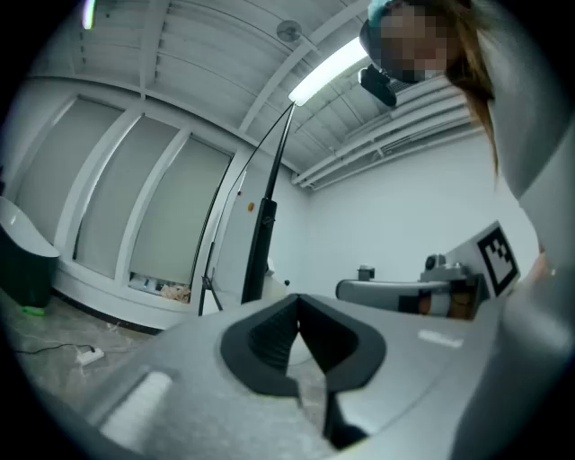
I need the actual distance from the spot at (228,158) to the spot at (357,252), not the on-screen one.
Looks like 210.9 centimeters.
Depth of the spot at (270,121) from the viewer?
Roughly 148.9 centimeters.
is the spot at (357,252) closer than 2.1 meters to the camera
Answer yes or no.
Yes
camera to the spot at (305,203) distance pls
Looks like 235.7 centimeters.
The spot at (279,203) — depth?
Roughly 199.9 centimeters from the viewpoint.
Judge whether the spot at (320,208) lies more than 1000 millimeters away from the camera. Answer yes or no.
Yes
